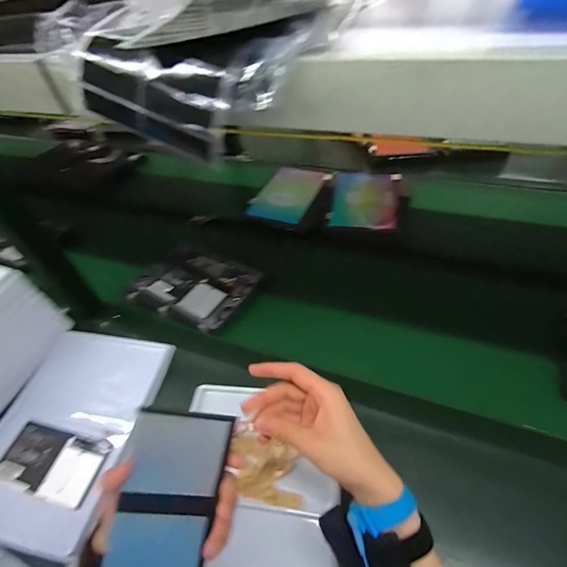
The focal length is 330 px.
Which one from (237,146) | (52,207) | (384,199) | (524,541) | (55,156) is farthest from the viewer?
(52,207)

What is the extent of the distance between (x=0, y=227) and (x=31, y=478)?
4.713ft

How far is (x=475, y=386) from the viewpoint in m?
0.580

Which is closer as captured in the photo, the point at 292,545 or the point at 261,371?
the point at 261,371

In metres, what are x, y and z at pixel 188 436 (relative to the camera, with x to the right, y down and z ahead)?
(-0.087, 0.141, 0.306)

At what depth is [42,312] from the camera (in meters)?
0.643

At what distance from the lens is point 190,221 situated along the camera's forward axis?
95.2 centimetres

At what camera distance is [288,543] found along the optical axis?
0.427 m

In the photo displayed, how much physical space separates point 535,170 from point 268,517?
105.7 centimetres

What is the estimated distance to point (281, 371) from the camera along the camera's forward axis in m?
0.355

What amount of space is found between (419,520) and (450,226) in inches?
25.20

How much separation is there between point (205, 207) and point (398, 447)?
843mm

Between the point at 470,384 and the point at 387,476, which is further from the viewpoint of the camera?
the point at 470,384

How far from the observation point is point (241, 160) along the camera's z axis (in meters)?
1.119

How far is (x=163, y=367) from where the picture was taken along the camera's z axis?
0.616m

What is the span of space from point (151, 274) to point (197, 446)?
0.525m

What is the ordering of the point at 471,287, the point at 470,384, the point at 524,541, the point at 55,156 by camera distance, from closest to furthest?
the point at 524,541 < the point at 470,384 < the point at 471,287 < the point at 55,156

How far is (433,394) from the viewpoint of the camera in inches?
24.19

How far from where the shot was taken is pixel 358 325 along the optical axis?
0.726m

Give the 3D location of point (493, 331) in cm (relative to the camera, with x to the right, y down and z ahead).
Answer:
(38.4, 8.7, 60.7)

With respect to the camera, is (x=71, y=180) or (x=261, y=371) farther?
(x=71, y=180)

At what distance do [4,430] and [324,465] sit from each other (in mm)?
596

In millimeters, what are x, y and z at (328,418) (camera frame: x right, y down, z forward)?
(44, 132, 326)
